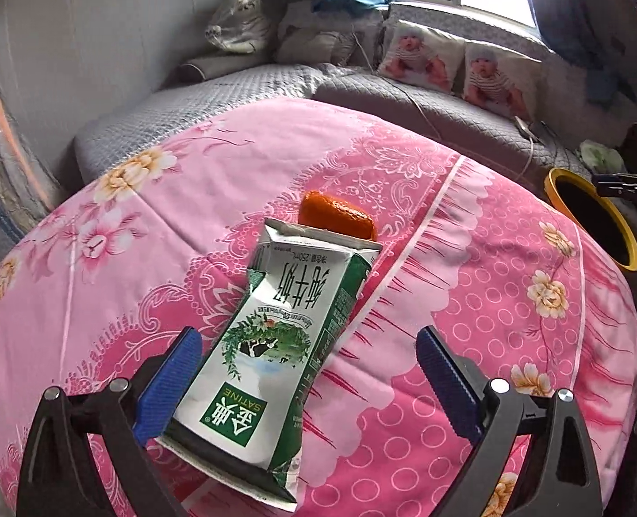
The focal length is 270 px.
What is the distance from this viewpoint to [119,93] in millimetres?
1058

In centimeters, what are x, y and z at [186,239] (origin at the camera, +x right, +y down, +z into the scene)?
(-11.1, -1.6, 21.0)

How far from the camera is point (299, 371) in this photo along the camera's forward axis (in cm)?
11.3

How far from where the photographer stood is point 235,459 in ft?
0.276

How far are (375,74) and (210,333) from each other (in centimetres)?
144.5

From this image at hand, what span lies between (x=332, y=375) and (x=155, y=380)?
0.099m

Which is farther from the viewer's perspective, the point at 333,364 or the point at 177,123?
the point at 177,123

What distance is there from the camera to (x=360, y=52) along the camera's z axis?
123.1cm

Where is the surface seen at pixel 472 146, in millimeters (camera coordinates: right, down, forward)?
(522, -374, 754)

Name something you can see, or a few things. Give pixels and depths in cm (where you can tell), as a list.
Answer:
- pink flowered cloth (509, 299): 16.5 cm
- orange (336, 217): 18.2 cm
- bin (551, 184)

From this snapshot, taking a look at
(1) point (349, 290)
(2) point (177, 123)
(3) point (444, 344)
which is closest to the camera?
(3) point (444, 344)

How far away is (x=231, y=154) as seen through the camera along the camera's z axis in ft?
0.963

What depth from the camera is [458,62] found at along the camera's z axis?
93.7 centimetres

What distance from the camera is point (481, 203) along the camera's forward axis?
0.230m

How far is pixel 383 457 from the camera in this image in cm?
10.9

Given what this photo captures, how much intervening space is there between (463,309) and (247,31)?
192.0 centimetres

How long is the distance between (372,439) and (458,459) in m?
0.052

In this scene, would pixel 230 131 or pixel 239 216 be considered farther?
pixel 230 131
